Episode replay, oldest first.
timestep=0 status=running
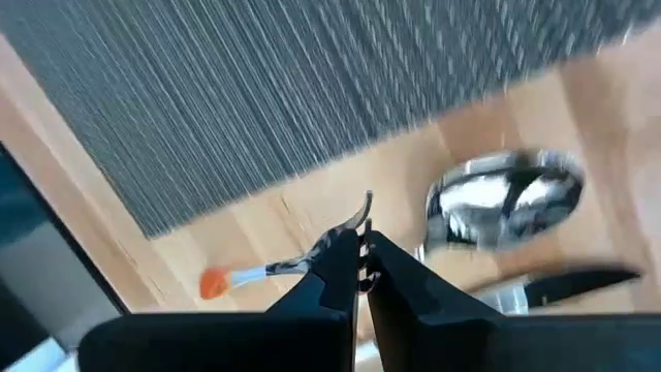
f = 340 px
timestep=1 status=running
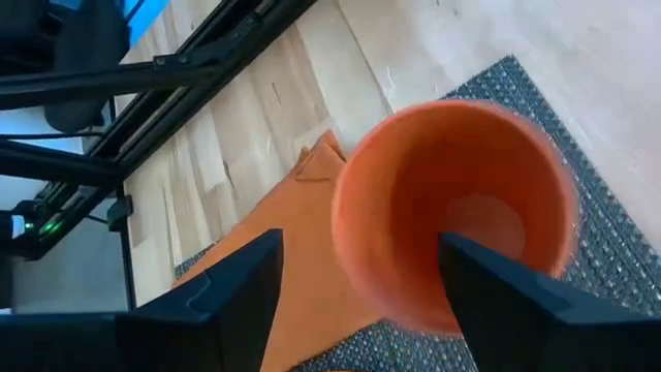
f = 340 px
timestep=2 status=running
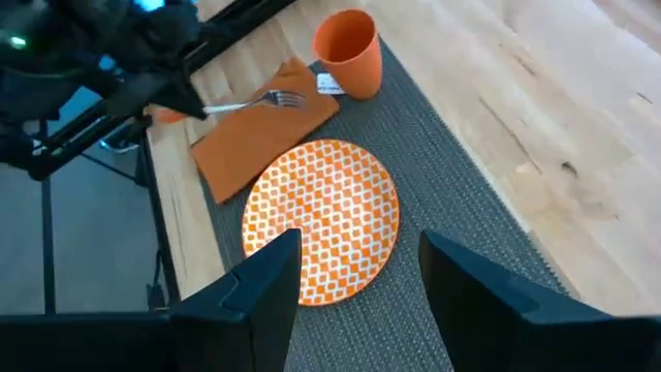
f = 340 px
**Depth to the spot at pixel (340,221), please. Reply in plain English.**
Maybe 16.6 inches.

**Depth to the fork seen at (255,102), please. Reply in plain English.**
Around 21.2 inches.

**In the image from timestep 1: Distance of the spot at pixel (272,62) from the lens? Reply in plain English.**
Roughly 13.0 inches from the viewpoint.

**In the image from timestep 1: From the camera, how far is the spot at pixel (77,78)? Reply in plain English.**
Approximately 12.1 inches.

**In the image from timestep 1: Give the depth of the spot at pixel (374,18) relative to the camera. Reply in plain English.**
That's 10.7 inches.

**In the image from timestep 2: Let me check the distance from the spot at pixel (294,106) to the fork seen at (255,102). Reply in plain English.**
I get 2.9 inches.

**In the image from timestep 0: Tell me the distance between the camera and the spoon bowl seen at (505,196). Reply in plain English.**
The camera is 5.4 inches from the spoon bowl seen at (505,196).

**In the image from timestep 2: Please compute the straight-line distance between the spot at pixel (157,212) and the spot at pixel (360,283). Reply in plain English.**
Close to 14.7 inches.

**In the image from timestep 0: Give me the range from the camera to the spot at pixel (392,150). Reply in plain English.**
Somewhere near 5.9 inches.

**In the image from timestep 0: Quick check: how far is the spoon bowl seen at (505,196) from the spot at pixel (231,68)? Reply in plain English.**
The distance is about 5.4 inches.

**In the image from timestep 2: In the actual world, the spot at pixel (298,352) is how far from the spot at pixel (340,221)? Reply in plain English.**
Somewhere around 6.5 inches.

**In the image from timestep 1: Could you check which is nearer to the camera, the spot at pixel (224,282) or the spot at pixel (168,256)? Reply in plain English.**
The spot at pixel (224,282) is the nearer one.

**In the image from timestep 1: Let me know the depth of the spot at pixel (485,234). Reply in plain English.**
About 7.2 inches.

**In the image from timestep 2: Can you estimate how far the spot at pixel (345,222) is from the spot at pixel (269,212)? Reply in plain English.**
About 4.4 inches apart.

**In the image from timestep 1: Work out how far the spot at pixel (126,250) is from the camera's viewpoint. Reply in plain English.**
It's roughly 16.8 inches from the lens.

